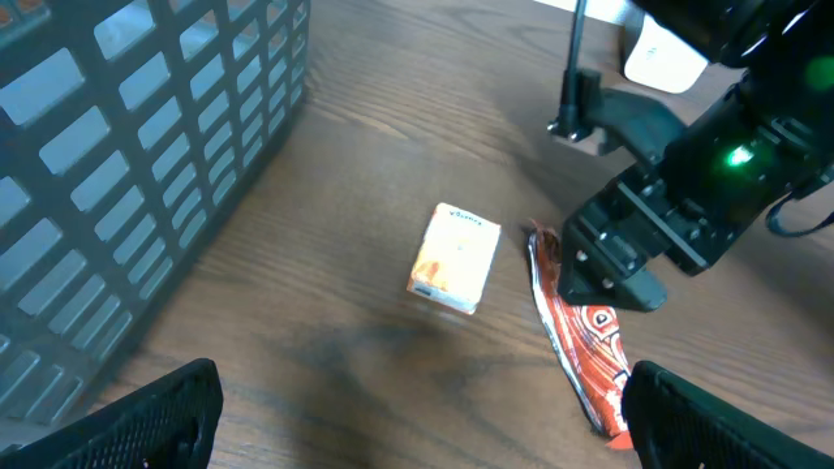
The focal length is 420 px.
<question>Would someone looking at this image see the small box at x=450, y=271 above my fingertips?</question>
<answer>yes</answer>
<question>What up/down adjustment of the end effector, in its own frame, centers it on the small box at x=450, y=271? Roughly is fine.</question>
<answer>0.08 m down</answer>
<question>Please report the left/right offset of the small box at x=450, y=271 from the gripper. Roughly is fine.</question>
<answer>0.02 m right</answer>
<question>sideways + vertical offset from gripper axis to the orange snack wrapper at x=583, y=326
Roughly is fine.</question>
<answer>0.12 m right and 0.12 m down</answer>
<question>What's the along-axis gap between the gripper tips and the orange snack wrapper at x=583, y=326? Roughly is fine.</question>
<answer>0.18 m</answer>
